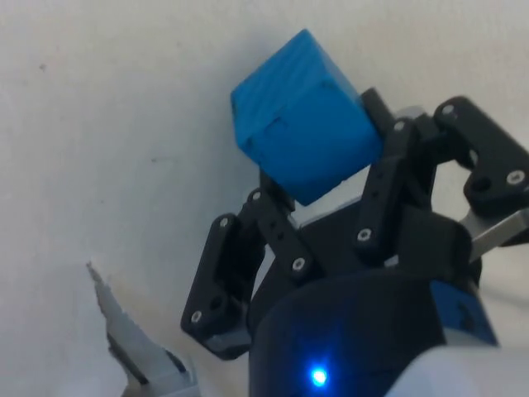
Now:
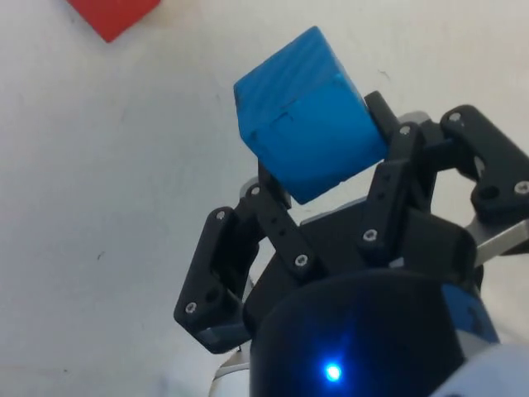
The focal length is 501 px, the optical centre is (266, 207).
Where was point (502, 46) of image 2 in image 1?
out of view
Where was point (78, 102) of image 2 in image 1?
out of view
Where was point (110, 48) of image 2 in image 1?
out of view
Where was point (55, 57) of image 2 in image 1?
out of view
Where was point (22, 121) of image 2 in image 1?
out of view
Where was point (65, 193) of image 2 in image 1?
out of view
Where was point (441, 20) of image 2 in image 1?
out of view
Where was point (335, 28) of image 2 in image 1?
out of view
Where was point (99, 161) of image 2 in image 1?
out of view
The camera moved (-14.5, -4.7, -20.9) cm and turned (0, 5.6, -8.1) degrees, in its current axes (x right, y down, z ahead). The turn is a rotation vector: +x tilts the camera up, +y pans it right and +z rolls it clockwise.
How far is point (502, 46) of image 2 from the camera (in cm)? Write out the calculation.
Same point in image 1: out of view, so can't triangulate
Depth ~ 44.2 cm
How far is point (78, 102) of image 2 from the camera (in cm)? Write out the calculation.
Same point in image 1: out of view, so can't triangulate
Depth ~ 42.7 cm
